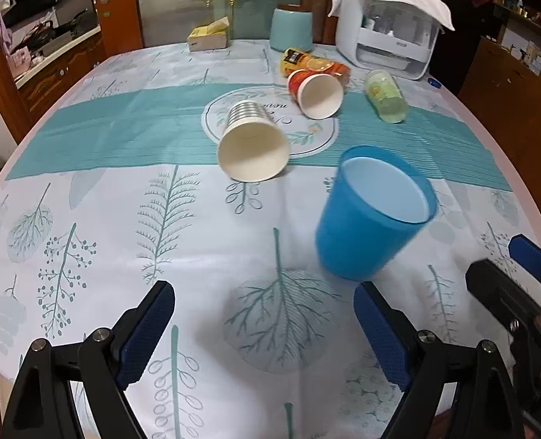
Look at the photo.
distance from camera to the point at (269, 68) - 457 mm
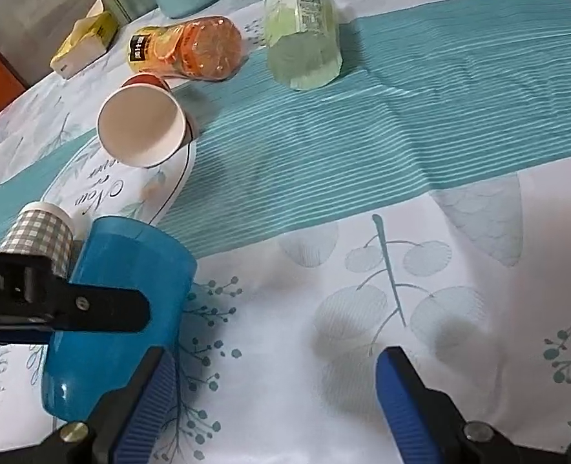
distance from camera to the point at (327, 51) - 271 mm
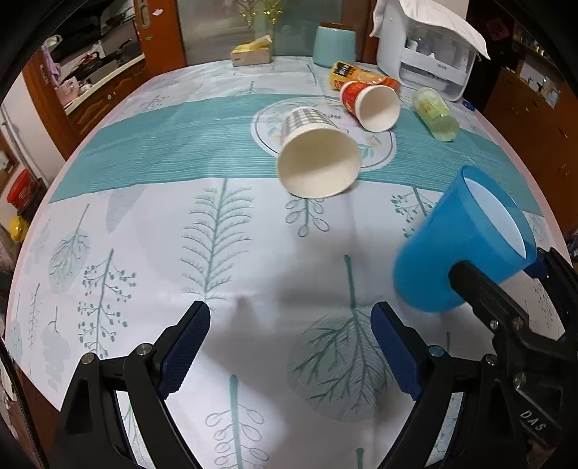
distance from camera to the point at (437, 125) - 259 mm
